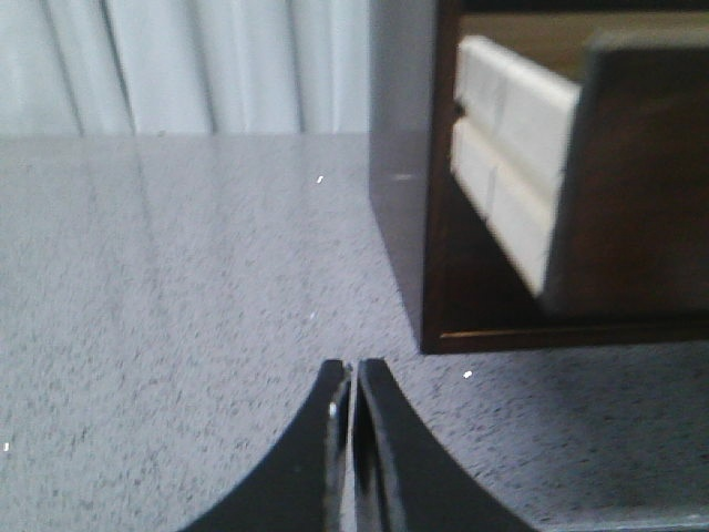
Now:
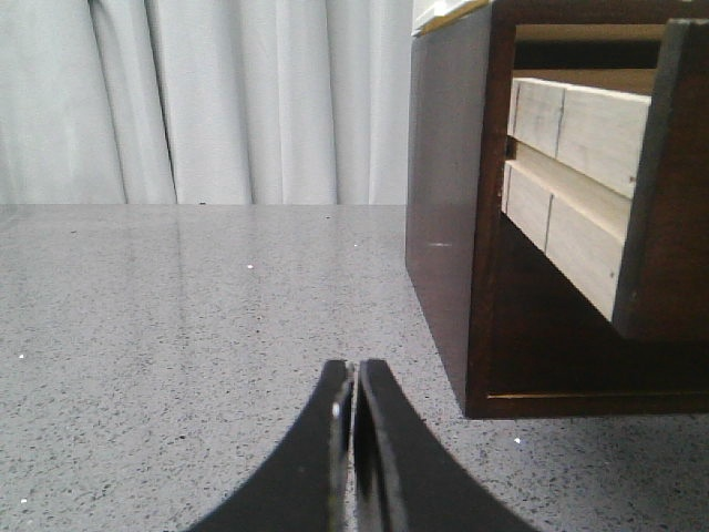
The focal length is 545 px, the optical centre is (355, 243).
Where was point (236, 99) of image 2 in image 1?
[190, 20]
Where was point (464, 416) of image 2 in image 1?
[420, 352]
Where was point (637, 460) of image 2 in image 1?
[570, 389]
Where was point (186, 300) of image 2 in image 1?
[151, 242]
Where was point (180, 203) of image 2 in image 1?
[137, 134]
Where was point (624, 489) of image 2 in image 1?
[556, 416]
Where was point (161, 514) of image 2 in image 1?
[138, 454]
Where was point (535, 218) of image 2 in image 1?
[480, 185]
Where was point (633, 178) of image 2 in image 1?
[561, 171]
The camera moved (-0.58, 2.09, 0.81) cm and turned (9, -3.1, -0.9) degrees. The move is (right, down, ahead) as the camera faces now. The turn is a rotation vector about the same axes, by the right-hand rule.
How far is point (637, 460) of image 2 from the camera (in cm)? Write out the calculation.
In image 1: (570, 389)
Lens distortion: small
With the camera's turn undone = (570, 389) rotated by (-9, 3.1, 0.9) degrees = (616, 495)
Shift in y = 495 - 460 = 35 px
Pixels from centre = 495 - 243 = 252 px
Depth = (focal length * move down - pixels from centre * move ahead) / shift = (545 * 2.09 - 252 * 0.81) / 35 = (1139.05 - 204.12) / 35 = 934.93 / 35 = 26.7 cm
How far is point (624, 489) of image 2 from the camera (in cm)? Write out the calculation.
In image 1: (556, 416)
Lens distortion: small
With the camera's turn undone = (556, 416) rotated by (-9, 3.1, 0.9) degrees = (602, 525)
Shift in y = 525 - 489 = 36 px
Pixels from centre = 525 - 243 = 282 px
Depth = (focal length * move down - pixels from centre * move ahead) / shift = (545 * 2.09 - 282 * 0.81) / 36 = (1139.05 - 228.42) / 36 = 910.63 / 36 = 25.3 cm
